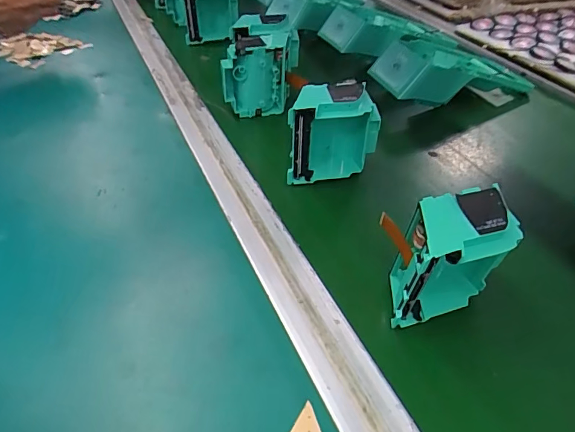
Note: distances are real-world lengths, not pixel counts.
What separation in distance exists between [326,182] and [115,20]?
0.51m

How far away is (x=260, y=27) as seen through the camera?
475 mm

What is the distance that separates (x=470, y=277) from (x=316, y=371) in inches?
4.79

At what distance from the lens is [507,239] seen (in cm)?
23.7

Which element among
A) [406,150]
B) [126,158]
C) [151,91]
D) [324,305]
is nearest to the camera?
[324,305]

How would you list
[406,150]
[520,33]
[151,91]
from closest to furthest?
[406,150] → [151,91] → [520,33]

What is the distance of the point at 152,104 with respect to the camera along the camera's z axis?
0.47 meters

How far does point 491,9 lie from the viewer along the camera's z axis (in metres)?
0.67

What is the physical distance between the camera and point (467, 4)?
2.297 ft

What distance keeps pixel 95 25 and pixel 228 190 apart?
0.48 metres

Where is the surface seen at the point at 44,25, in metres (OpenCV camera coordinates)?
(-0.364, -0.284, 0.653)

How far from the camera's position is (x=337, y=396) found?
0.24 metres

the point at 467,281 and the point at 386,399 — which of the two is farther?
the point at 467,281

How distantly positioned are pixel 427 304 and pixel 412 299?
3.0 centimetres

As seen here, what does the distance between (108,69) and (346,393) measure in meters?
0.48

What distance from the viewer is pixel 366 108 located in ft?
1.14

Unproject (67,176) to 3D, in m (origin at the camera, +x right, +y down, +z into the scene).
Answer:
(-0.196, -0.035, 0.388)

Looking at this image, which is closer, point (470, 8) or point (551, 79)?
point (551, 79)

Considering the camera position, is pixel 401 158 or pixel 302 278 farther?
pixel 401 158

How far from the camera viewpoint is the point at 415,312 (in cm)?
27.5

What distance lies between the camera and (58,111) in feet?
1.58

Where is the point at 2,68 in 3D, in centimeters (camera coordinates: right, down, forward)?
(-36.7, -19.0, 56.2)

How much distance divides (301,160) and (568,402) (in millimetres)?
308
